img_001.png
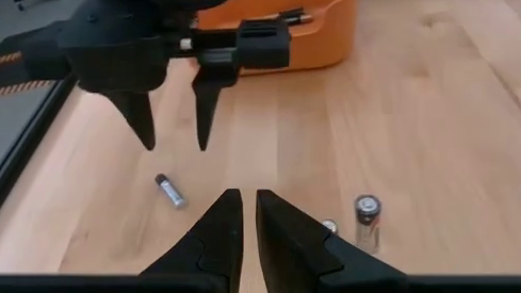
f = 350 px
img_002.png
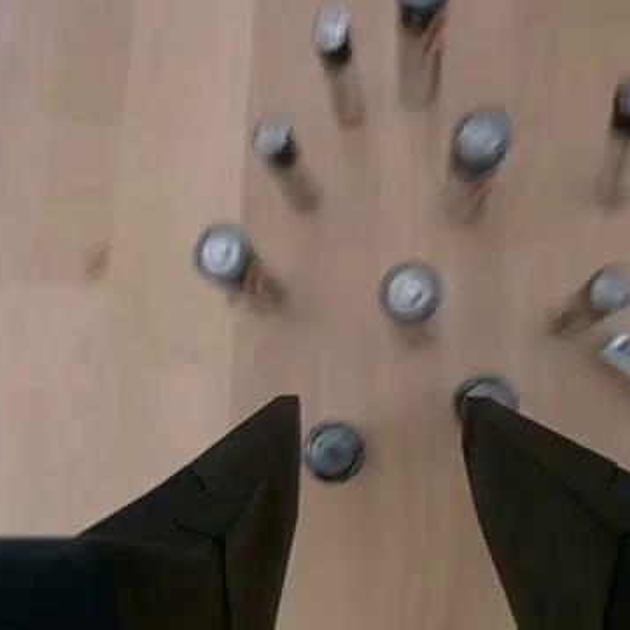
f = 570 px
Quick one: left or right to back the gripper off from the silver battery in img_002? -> left
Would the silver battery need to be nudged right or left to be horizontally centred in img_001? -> right
